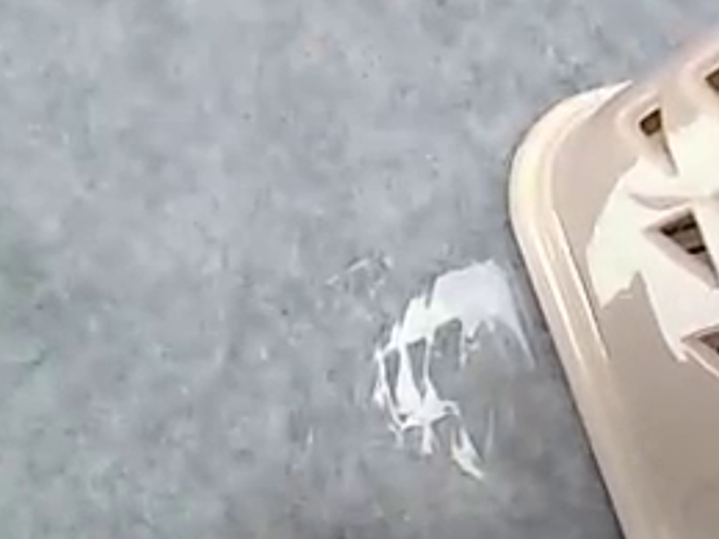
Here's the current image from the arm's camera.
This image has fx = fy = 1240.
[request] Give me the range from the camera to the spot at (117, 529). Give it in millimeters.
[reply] 168 mm from the camera.
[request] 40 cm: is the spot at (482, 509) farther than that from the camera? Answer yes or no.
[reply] no
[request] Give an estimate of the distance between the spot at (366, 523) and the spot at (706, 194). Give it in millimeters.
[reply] Around 66 mm.
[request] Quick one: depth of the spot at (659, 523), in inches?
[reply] Its depth is about 7.3 in.
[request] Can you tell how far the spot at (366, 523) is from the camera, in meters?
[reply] The camera is 0.181 m from the spot at (366, 523).
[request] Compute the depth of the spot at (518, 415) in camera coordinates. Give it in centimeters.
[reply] Looks like 19.3 cm.
